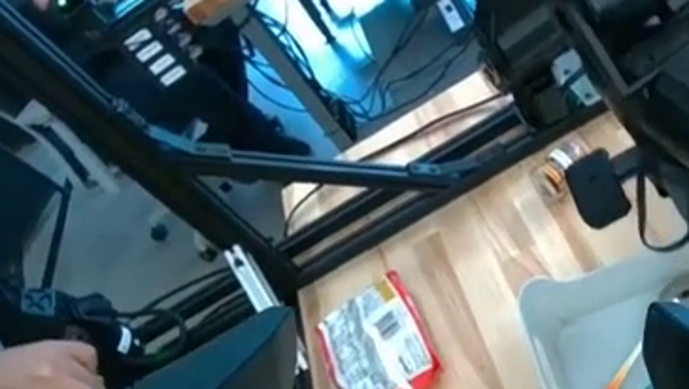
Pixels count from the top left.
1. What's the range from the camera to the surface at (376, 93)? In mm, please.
2087
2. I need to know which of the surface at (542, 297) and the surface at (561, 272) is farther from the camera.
surface at (561, 272)
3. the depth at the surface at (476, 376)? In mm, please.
545
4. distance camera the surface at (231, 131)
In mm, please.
2158
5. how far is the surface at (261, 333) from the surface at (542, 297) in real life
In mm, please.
429
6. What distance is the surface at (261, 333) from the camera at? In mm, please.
94
